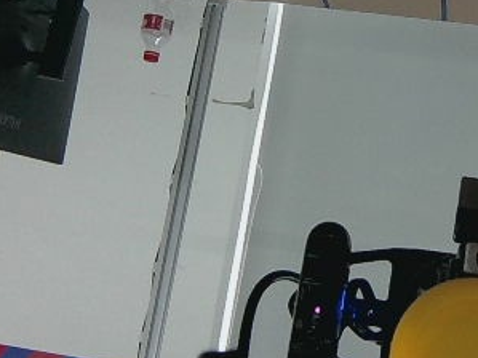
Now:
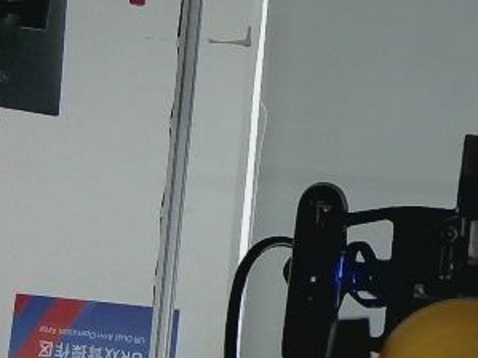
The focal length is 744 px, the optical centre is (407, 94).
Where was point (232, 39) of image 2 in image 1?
[236, 100]
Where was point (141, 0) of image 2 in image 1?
[154, 57]
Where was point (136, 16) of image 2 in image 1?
[148, 72]
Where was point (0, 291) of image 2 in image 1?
out of view
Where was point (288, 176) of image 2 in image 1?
[280, 241]
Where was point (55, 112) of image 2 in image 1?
[59, 161]
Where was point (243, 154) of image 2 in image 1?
[237, 215]
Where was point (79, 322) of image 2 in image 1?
out of view
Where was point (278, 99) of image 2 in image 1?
[276, 163]
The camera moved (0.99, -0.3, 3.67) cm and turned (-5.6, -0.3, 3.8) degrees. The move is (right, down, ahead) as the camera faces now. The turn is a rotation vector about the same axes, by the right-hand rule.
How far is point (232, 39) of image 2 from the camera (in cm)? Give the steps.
Same point in image 1: (236, 100)
Lens distortion: small
Without the rotation = (236, 100) rotated by (5.6, 0.3, -3.8) degrees = (238, 38)
Disparity in x = 238 - 232 = 6 px, too small to triangulate
Depth by eye ≈ 257.0 cm
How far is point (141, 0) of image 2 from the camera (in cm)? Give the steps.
Same point in image 1: (154, 57)
Lens distortion: small
Without the rotation = (154, 57) rotated by (5.6, 0.3, -3.8) degrees = (152, 1)
Disparity in x = 152 - 141 = 11 px
Pixels from centre = 152 - 407 = -255 px
Depth = (focal length * move right - pixels from centre * move ahead) / disparity = (744 * 0.99 - (-255) * 3.67) / 11 = (736.56 - (-935.85)) / 11 = 1672.41 / 11 = 152.0 cm
